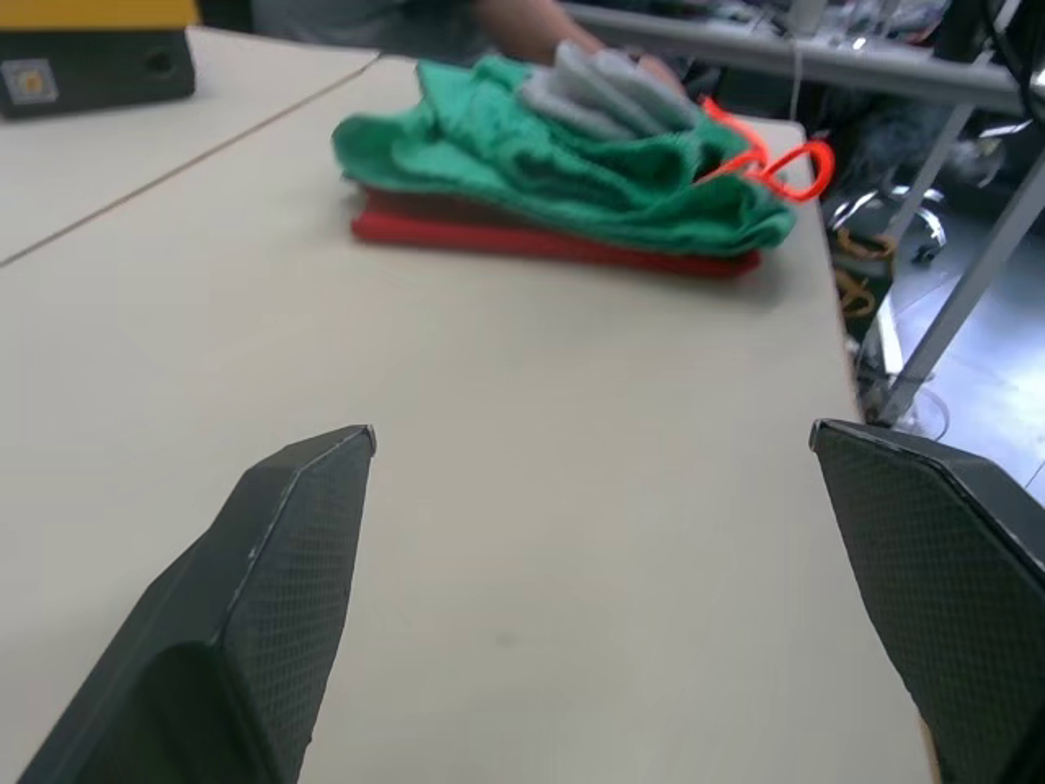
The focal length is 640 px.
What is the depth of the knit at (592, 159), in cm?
34.4
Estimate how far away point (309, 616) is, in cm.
7.1
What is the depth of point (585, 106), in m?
0.392
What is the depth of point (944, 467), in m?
0.071
